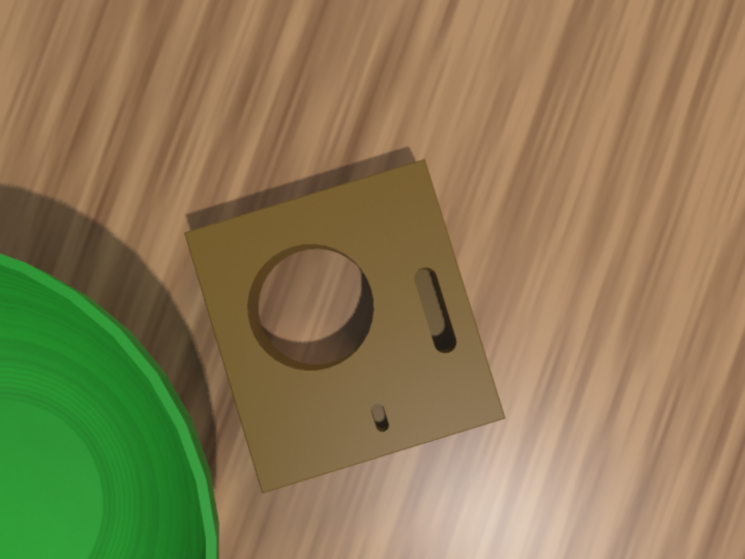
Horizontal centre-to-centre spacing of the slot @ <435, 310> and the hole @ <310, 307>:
4 cm
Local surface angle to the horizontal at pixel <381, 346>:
0 degrees
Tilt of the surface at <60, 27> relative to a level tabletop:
0 degrees
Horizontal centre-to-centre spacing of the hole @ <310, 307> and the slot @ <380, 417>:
5 cm
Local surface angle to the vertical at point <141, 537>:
55 degrees
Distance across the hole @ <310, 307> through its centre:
5 cm
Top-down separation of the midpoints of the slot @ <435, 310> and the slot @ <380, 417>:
4 cm
